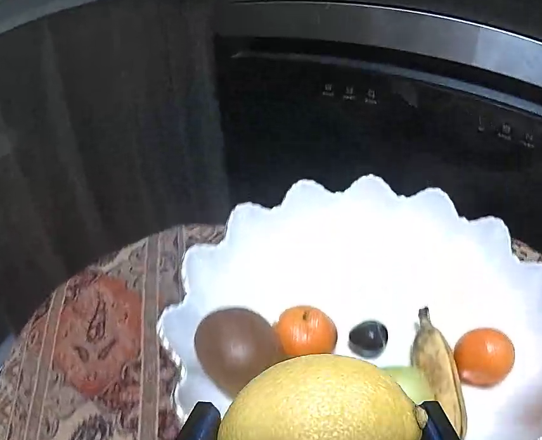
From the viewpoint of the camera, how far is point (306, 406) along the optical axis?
0.275ft

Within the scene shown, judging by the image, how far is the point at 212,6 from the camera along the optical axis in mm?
480

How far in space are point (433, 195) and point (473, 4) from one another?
22.0 cm

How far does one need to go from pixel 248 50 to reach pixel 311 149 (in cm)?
16.6

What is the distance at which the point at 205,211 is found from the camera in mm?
682

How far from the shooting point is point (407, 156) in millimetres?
462

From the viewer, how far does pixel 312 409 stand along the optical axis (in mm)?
83

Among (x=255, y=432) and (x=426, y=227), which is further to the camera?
(x=426, y=227)

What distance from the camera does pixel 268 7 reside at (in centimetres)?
44.4

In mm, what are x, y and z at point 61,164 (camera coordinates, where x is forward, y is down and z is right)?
(410, -77, -245)

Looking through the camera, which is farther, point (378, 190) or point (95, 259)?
point (95, 259)

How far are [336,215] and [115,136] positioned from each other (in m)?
0.31

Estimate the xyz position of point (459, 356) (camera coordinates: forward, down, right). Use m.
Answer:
(0.232, 0.090, 0.129)

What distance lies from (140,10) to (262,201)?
1.167 ft

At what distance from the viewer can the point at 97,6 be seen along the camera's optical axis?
37.9 cm

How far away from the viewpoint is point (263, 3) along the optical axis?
0.45 meters

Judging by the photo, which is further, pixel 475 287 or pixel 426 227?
pixel 426 227
